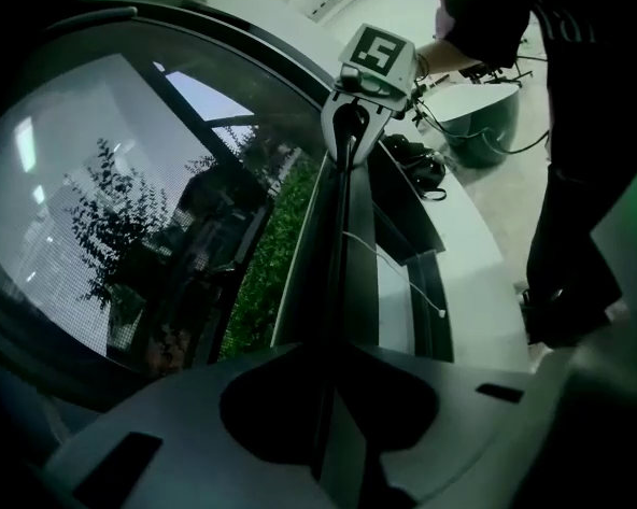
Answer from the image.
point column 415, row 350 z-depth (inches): 23
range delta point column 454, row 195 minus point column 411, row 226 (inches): 4
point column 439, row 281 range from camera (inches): 24
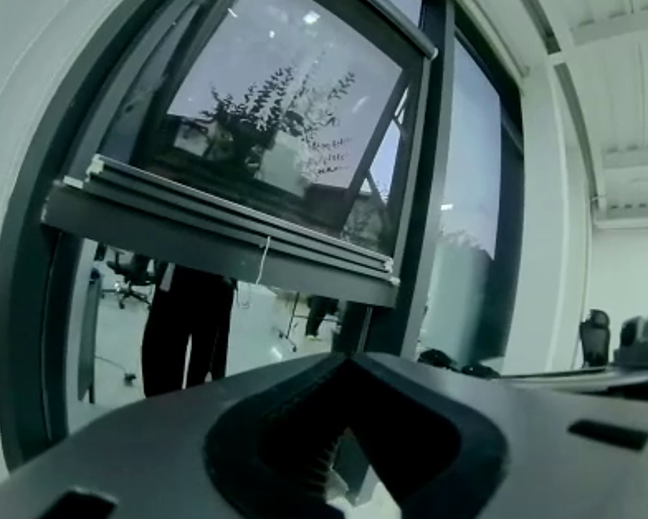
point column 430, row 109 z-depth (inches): 25
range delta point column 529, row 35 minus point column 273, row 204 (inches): 13
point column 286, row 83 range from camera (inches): 18
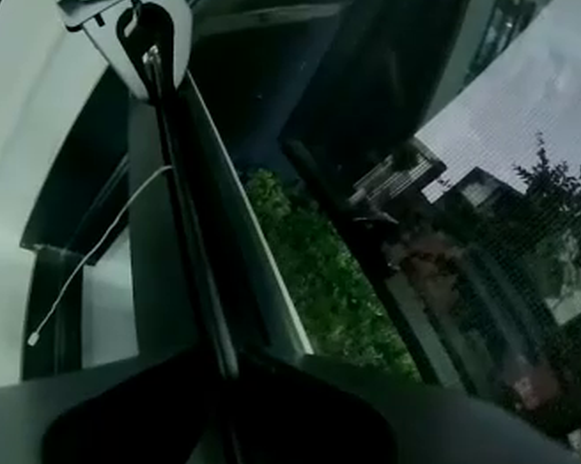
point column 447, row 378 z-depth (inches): 13
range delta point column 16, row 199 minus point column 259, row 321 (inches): 13
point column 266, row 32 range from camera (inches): 16
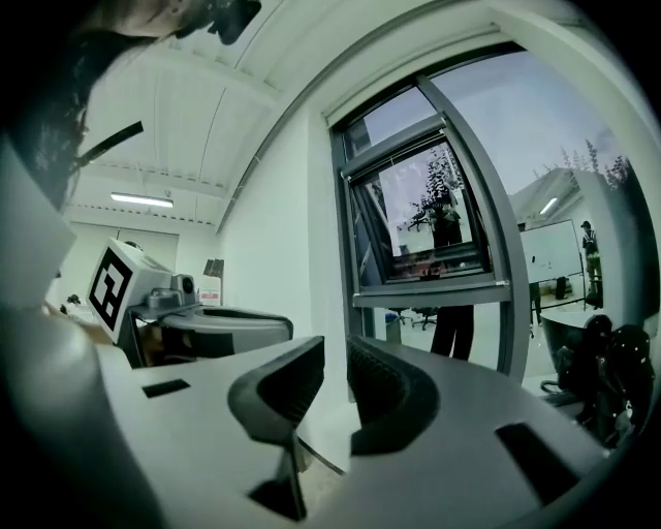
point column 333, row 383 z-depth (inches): 28
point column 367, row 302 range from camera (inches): 32
